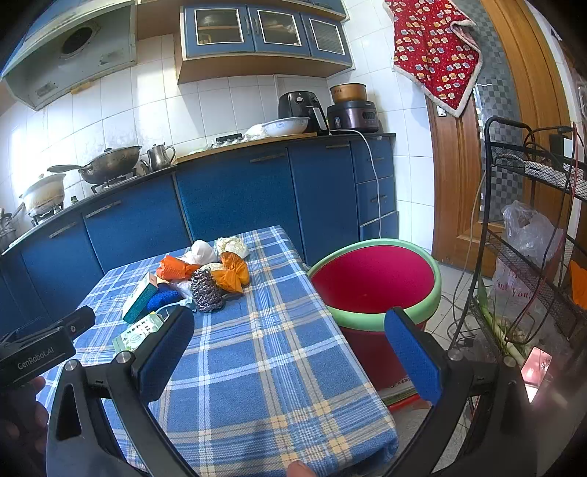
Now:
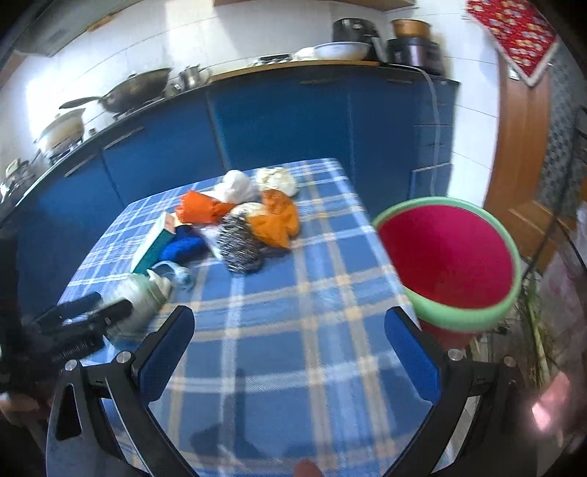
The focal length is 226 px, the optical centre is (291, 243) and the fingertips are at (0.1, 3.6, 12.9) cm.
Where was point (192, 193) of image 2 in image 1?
[168, 257]
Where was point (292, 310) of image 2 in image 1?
[246, 329]
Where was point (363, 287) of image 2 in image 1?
[295, 309]
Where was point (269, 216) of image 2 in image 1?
[226, 270]
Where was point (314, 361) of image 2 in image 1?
[262, 356]
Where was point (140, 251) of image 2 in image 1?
[129, 302]
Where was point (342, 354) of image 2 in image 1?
[280, 349]
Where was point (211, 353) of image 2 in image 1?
[191, 362]
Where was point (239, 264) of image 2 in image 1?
[207, 304]
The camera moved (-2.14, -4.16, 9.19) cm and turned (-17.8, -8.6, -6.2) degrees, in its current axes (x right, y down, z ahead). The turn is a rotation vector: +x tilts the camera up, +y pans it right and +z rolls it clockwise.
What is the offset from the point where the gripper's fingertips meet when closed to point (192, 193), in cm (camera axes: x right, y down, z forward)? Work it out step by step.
In image 1: (168, 257)
Lens distortion: too large to triangulate
Depth ≈ 25.3 cm
Right of the camera ≈ -12.2 cm
Down from the camera ≈ -6.2 cm
Offset = (right, down, depth) - fingertips = (-12.2, -6.2, 25.3) - (0.1, 3.6, 12.9) = (-12.3, -9.8, 12.4) cm
If I closed now, would that point be between the fingertips? no
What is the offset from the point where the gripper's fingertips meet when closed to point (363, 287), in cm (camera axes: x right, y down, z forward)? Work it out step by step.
In image 1: (295, 309)
Lens distortion: small
Corrected for the turn = (295, 309) rotated by (17.8, 8.6, 6.2) degrees = (325, 239)
Disparity in y = 239 - 287 = -48 px
Pixels from centre = 239 - 243 = -4 px
Depth = (focal length × move down - pixels from centre × move ahead) / disparity = (226 × (-4.16) - (-4) × 9.19) / (-48) = (-940.16 - (-36.76)) / (-48) = -903.4 / (-48) = 18.8 cm
Right of the camera ≈ 6.3 cm
Down from the camera ≈ 3.8 cm
Offset = (right, down, depth) - fingertips = (6.3, 3.8, 18.8) - (0.1, 3.6, 12.9) = (6.2, 0.2, 5.9) cm
If I closed now, would that point be between the fingertips? no
